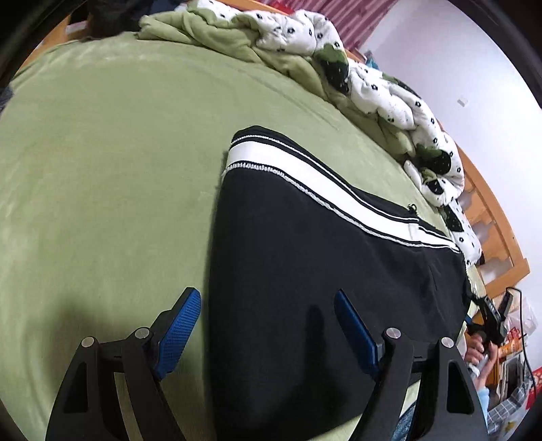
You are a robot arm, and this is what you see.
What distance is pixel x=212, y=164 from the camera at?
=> around 17.1 cm
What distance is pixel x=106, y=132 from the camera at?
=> around 13.1 cm
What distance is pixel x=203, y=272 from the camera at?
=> around 11.8 cm
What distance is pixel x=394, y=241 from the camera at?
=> around 22.8 cm
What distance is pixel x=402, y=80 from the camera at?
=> around 127.7 cm
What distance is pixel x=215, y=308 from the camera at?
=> around 10.6 cm
